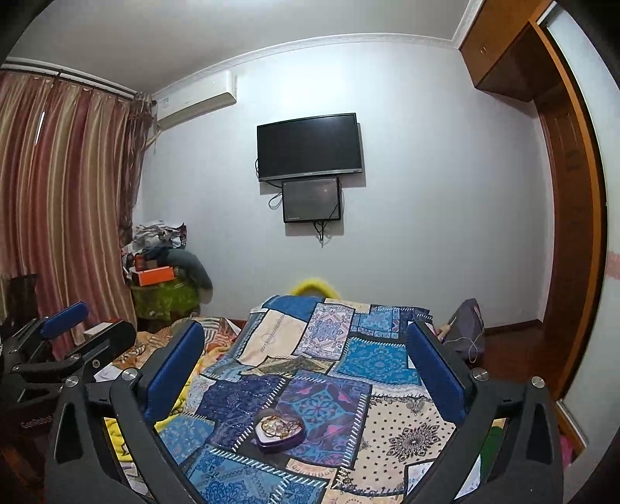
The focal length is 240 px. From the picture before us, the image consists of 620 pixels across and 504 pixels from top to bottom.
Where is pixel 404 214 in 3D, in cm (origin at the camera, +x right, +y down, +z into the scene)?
(68.3, -28.2, 148.5)

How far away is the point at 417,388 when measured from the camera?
46.4 cm

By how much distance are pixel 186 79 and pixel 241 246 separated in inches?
69.49

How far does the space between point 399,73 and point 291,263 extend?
1698 millimetres

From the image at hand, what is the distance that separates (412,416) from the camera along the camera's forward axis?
1.228 ft

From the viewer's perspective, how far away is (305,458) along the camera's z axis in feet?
1.012

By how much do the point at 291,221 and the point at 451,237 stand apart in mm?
1123

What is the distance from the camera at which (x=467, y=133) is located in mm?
1269

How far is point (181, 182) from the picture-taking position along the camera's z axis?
1836 mm

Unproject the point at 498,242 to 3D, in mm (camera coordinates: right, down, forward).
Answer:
(1461, -102, 1332)

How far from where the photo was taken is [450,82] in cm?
121.4

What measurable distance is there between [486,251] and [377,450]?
1.653 meters

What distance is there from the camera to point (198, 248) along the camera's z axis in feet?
6.154

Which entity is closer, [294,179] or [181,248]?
[294,179]

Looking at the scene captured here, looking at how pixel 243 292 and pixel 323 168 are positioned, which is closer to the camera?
pixel 323 168

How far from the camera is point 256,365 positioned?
69.3 centimetres

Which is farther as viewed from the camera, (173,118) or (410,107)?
(173,118)

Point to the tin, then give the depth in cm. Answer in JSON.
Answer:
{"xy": [280, 428], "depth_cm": 36.0}
